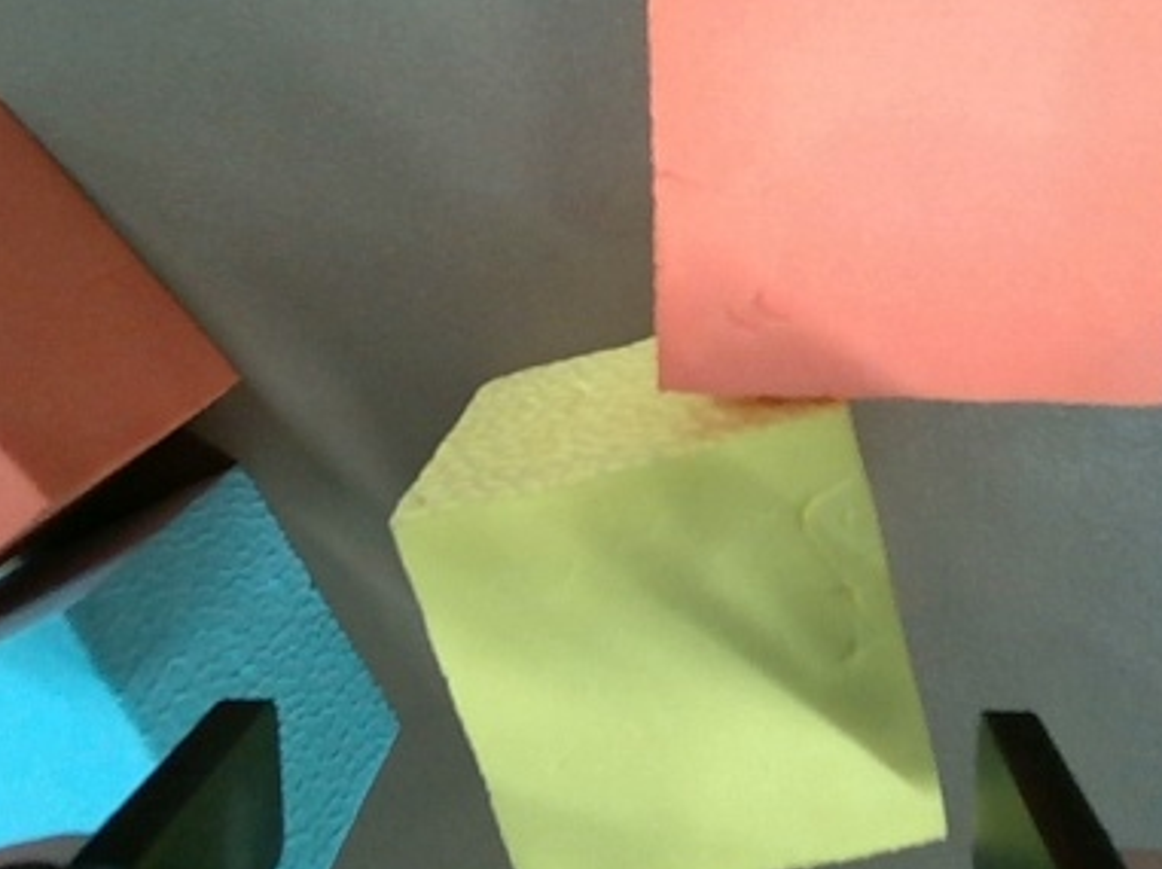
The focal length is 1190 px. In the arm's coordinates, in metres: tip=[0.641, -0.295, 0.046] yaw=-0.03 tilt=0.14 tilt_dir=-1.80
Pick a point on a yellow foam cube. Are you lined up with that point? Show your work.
Yellow foam cube: at (681, 647)
Spot straight below the gripper: (630, 770)
Error right in the image ≈ 0.008 m
Error up in the image ≈ 0.023 m
Image right, in the arm's axes = (cos(yaw), sin(yaw)) = (cos(-0.03), sin(-0.03)) = (1.000, -0.030)
Image up, in the arm's axes = (-sin(yaw), cos(yaw)) = (0.030, 1.000)
Move = error right · image right + error up · image up = 0.008 · (1.000, -0.030) + 0.023 · (0.030, 1.000) = (0.009, 0.023) m
Target = tip + move = (0.641, -0.295) + (0.009, 0.023) = (0.650, -0.272) m
Distance to move = √(0.009² + 0.023²) = 0.025 m
Lined up (within 0.02 m)? 0.025 ≥ 0.02, so no
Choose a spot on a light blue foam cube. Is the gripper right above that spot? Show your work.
Light blue foam cube: at (86, 724)
Spot straight below the gripper: (630, 770)
Error right in the image ≈ -0.072 m
Error up in the image ≈ 0.011 m
Image right, in the arm's axes = (cos(yaw), sin(yaw)) = (cos(-0.03), sin(-0.03)) = (1.000, -0.030)
Image up, in the arm's axes = (-sin(yaw), cos(yaw)) = (0.030, 1.000)
Move = error right · image right + error up · image up = -0.072 · (1.000, -0.030) + 0.011 · (0.030, 1.000) = (-0.072, 0.013) m
Target = tip + move = (0.641, -0.295) + (-0.072, 0.013) = (0.569, -0.282) m
Distance to move = √((-0.072)² + 0.013²) = 0.073 m
Lined up (within 0.02 m)? 0.073 ≥ 0.02, so no
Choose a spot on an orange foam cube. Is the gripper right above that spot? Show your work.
Orange foam cube: at (925, 144)
Spot straight below the gripper: (630, 770)
Error right in the image ≈ 0.037 m
Error up in the image ≈ 0.087 m
Image right, in the arm's axes = (cos(yaw), sin(yaw)) = (cos(-0.03), sin(-0.03)) = (1.000, -0.030)
Image up, in the arm's axes = (-sin(yaw), cos(yaw)) = (0.030, 1.000)
Move = error right · image right + error up · image up = 0.037 · (1.000, -0.030) + 0.087 · (0.030, 1.000) = (0.040, 0.086) m
Target = tip + move = (0.641, -0.295) + (0.040, 0.086) = (0.681, -0.209) m
Distance to move = √(0.040² + 0.086²) = 0.095 m
Lined up (within 0.02 m)? 0.095 ≥ 0.02, so no
